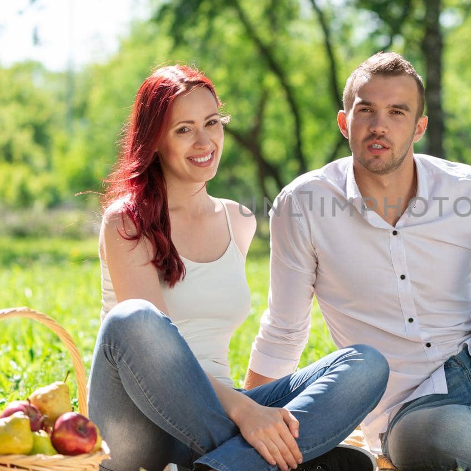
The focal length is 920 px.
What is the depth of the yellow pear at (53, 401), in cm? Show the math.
Opposite edges: (35, 407), (67, 385)
True span ≈ 12.5 cm
Span in the image = sqrt((67 - 35)^2 + (407 - 385)^2) = 39 px
Distance from the camera = focal length * true span / span in the image = 920 * 12.5 / 39 = 294.9 cm
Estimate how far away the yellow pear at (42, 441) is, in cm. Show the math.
Opposite edges: (30, 453), (57, 453)
True span ≈ 8.3 cm
Span in the image = 57 - 30 = 27 px
Distance from the camera = focal length * true span / span in the image = 920 * 8.3 / 27 = 282.8 cm
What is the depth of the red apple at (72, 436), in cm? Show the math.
Opposite edges: (50, 434), (99, 434)
True span ≈ 14.9 cm
Span in the image = 99 - 50 = 49 px
Distance from the camera = focal length * true span / span in the image = 920 * 14.9 / 49 = 279.8 cm
